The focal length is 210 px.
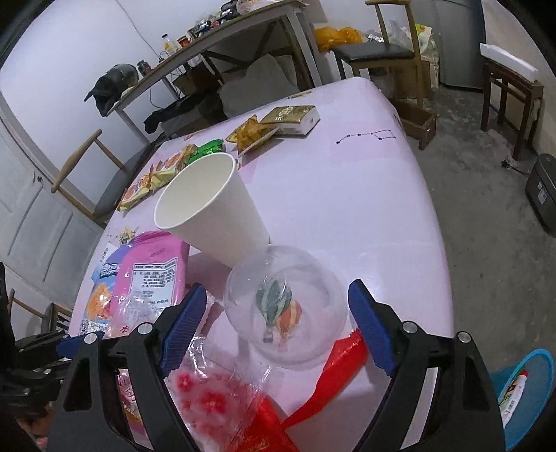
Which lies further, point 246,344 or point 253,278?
point 253,278

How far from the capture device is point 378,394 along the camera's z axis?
92 mm

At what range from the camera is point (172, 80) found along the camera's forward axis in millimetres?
1317

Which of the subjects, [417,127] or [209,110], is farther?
[209,110]

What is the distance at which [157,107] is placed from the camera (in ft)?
4.40

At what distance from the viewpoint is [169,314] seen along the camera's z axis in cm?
7.9

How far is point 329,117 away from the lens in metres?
0.28

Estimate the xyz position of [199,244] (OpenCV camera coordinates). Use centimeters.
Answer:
(-5.4, 1.0, 14.7)

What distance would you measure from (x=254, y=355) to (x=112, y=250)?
266 mm

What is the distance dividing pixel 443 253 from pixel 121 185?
3.353 ft

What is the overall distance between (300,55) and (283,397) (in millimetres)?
1639

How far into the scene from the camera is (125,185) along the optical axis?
70.6 cm

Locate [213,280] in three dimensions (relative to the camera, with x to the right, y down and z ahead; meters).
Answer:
(-0.059, 0.048, 0.194)

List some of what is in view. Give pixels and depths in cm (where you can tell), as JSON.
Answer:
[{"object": "clear plastic dome cup", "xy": [285, 306]}, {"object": "white paper cup", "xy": [208, 208], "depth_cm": 12.1}, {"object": "pink table", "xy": [347, 208], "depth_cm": 18.2}, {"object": "blue basket", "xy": [535, 361]}]

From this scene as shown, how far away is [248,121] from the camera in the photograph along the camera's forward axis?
0.960ft

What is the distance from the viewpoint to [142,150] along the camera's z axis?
0.87 metres

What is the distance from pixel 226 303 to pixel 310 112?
0.26 meters
